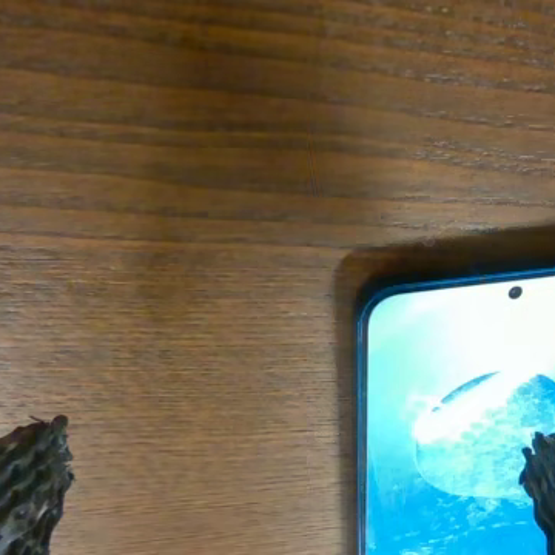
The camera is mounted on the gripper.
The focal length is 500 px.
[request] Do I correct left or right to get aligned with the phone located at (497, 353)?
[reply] right
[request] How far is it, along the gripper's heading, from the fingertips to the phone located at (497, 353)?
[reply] 33 mm
